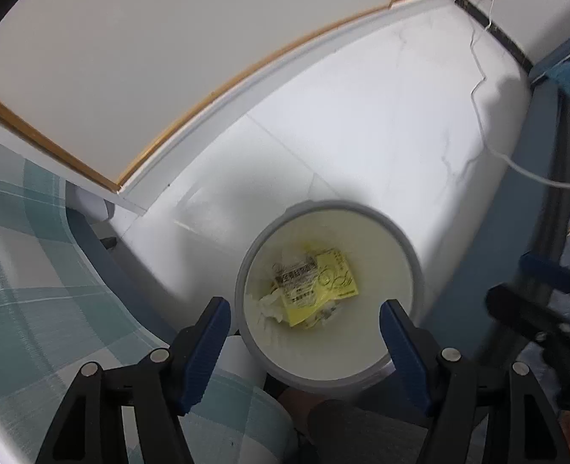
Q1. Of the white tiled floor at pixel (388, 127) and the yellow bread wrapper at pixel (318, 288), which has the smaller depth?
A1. The yellow bread wrapper.

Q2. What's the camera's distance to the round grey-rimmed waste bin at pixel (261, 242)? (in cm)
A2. Approximately 24.7 cm.

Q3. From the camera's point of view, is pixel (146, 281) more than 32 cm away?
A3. Yes.

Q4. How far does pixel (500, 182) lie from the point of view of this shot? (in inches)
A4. Approximately 21.1 in.

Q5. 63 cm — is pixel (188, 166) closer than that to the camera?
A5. Yes.

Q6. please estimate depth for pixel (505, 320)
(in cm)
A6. Approximately 8.5 cm.

